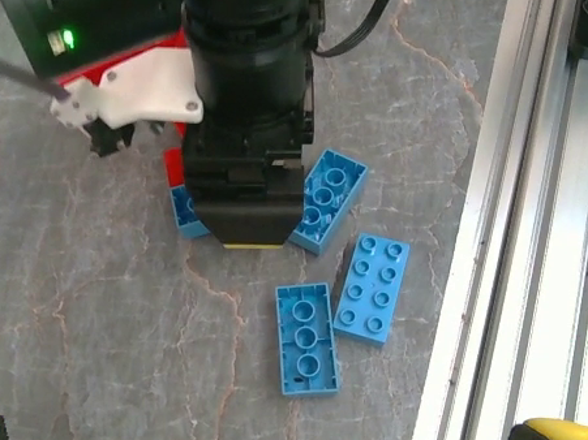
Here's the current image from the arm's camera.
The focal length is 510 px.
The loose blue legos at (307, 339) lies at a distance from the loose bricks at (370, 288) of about 4.9 centimeters.
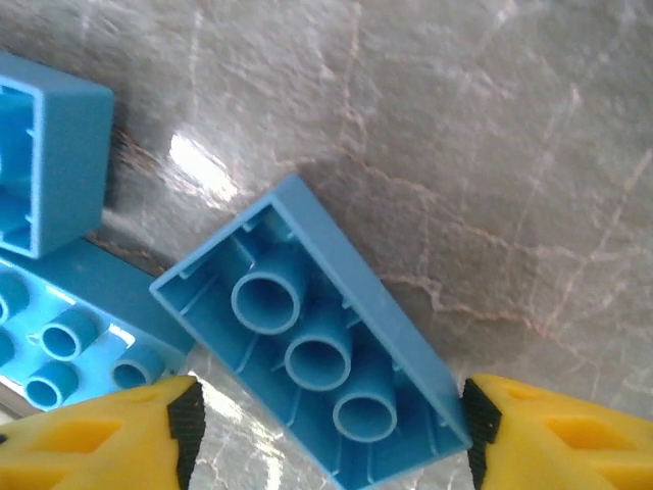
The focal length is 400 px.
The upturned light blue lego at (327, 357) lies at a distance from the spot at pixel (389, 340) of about 1.7 centimeters.
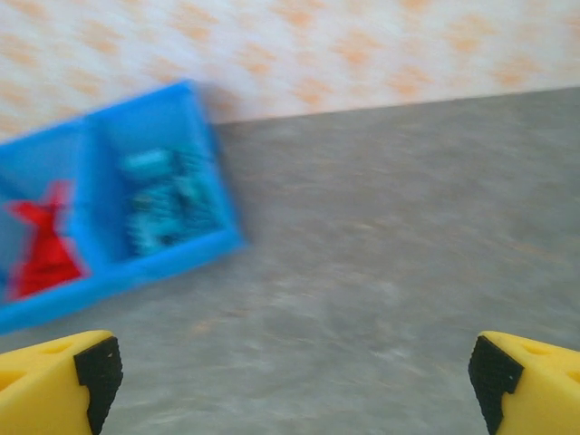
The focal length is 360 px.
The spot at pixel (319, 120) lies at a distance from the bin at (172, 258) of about 31.2 centimeters.
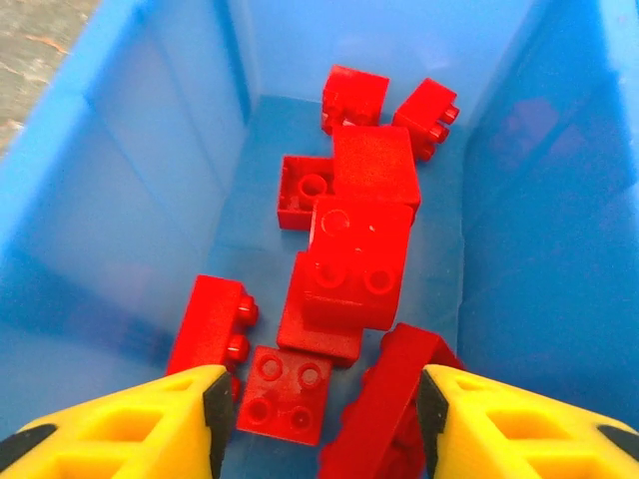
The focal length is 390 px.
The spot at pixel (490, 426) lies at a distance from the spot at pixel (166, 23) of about 14.1 centimeters.
